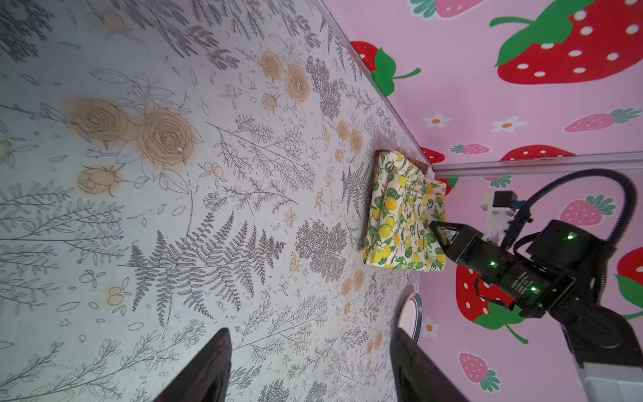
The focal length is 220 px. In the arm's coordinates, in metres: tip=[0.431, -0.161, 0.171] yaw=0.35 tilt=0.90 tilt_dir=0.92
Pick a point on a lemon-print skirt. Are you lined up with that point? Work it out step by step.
Lemon-print skirt: pixel (404, 222)
Where the gripper would land if lowered vertically: (180, 268)
Offset right in the picture ≈ 0.362 m
Offset up in the picture ≈ 0.021 m
Picture right, in the arm's axes = (cos(yaw), sin(yaw)) = (cos(0.35), sin(0.35)) = (0.939, 0.343)
Picture up, in the arm's axes = (-sin(yaw), cos(yaw)) = (-0.343, 0.939)
Move = offset right × picture right + offset up × picture up = 0.362 × (0.939, 0.343) + 0.021 × (-0.343, 0.939) = (0.333, 0.144) m
Goal = tip + move = (0.431, -0.161) + (0.333, 0.144) = (0.764, -0.017) m
Distance to move = √(0.333² + 0.144²) = 0.363 m
Lined up (within 0.02 m)? 0.363 ≥ 0.02, so no
